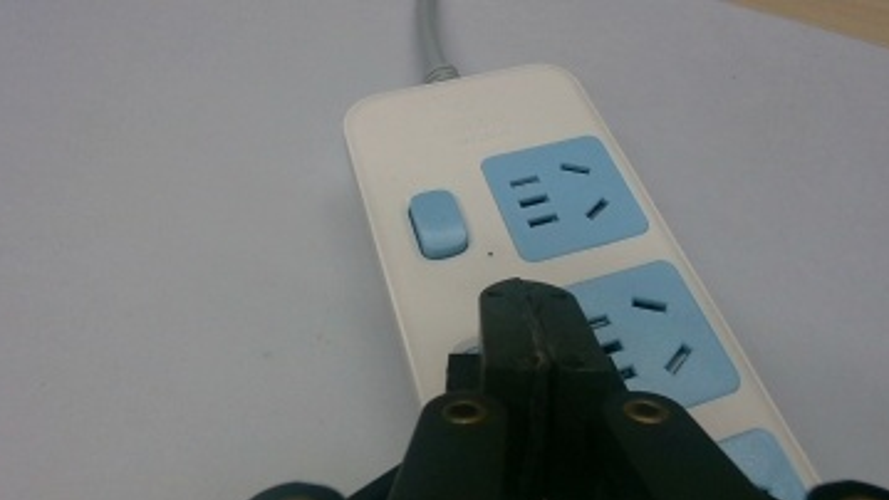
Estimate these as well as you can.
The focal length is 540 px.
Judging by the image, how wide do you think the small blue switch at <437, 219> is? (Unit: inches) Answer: 0.5 in
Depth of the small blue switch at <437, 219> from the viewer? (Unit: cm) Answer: 12.8 cm
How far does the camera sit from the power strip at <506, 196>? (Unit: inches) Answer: 5.3 in
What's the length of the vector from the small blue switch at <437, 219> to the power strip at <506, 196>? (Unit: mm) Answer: 19 mm
